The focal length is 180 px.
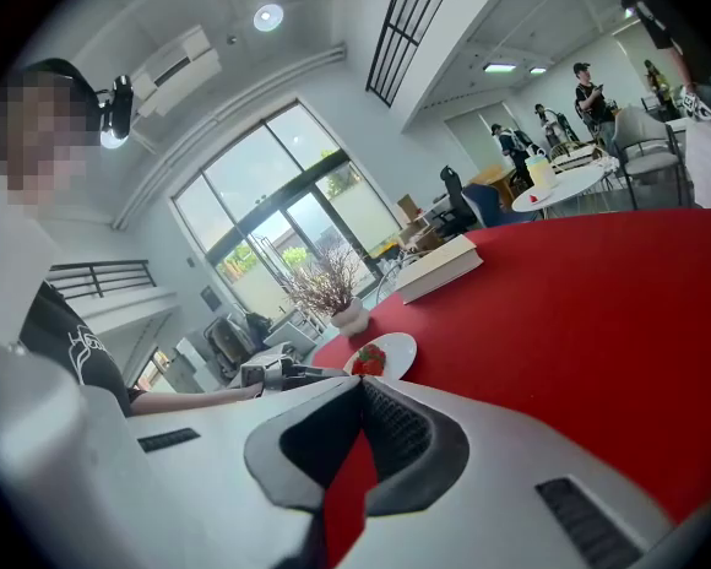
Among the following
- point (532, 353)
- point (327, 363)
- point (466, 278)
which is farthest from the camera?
point (327, 363)

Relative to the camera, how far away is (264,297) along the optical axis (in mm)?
3499

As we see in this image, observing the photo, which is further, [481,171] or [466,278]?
[481,171]

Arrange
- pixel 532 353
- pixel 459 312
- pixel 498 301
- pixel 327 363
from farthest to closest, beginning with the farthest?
pixel 327 363
pixel 459 312
pixel 498 301
pixel 532 353

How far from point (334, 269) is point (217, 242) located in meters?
3.943

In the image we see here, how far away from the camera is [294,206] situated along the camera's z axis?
338.7 centimetres

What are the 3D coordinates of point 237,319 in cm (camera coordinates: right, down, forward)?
(-204.8, 59.2, 289.4)

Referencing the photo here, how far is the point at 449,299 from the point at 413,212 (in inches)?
119.53

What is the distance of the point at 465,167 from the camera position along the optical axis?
3344mm

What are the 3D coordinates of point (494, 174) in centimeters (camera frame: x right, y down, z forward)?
(286.4, -232.0, 296.3)

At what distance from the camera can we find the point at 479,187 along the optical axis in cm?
132.3

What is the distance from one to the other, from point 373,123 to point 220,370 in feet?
18.536

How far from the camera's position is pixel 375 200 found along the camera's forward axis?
11.722ft

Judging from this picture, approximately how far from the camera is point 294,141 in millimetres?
3235

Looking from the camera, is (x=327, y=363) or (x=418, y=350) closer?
(x=418, y=350)

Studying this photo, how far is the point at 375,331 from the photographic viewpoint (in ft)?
1.476

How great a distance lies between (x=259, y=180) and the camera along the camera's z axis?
324.3 centimetres

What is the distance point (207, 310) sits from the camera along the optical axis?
307.3cm

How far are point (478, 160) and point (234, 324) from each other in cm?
606.3

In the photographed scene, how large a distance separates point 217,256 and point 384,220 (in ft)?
11.308

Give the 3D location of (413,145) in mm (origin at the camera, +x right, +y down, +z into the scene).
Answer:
(1160, -2865, 3190)

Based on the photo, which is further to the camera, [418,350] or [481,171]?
[481,171]

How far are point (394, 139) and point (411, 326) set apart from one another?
4.161m
